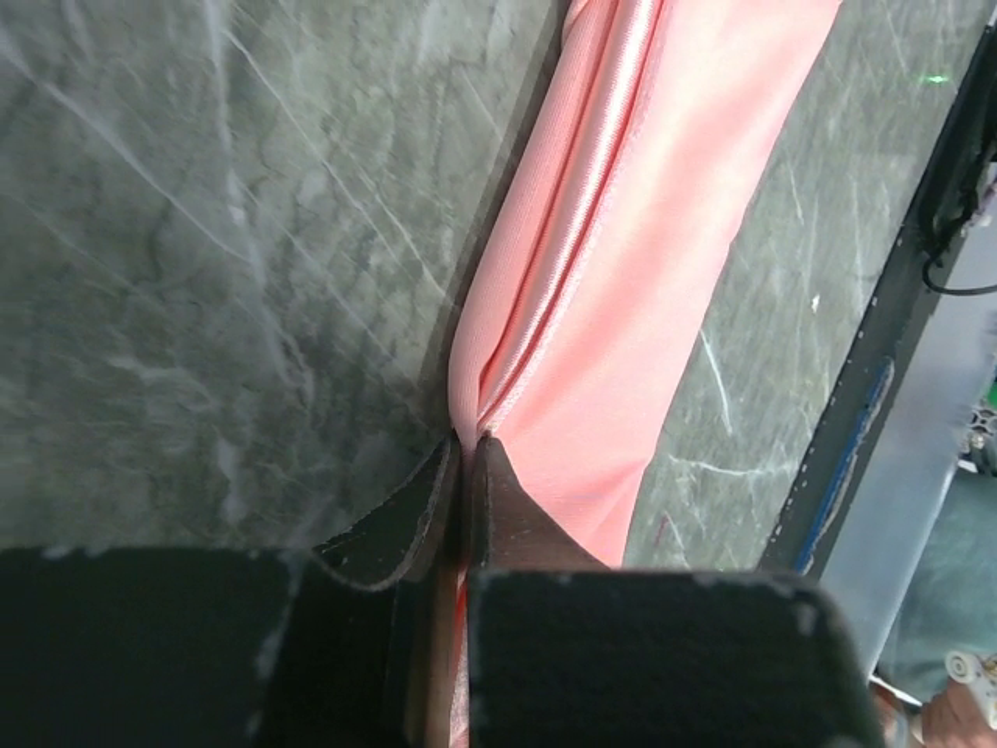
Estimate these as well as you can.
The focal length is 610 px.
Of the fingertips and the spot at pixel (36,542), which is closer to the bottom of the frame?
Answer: the spot at pixel (36,542)
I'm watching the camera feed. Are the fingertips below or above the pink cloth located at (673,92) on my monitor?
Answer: below
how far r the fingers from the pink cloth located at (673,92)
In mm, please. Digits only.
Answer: 109
